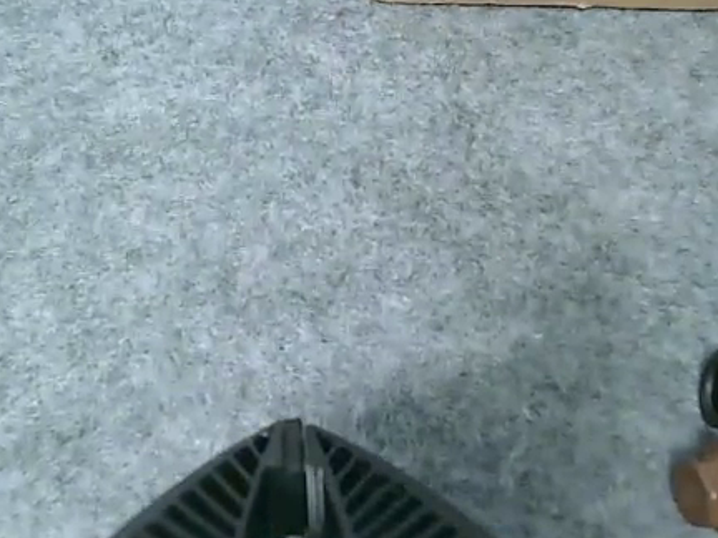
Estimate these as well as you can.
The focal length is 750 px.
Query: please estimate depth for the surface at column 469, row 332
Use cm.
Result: roughly 17.9 cm
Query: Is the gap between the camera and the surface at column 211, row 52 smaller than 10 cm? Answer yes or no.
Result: no
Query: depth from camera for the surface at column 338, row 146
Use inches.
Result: roughly 7.9 in
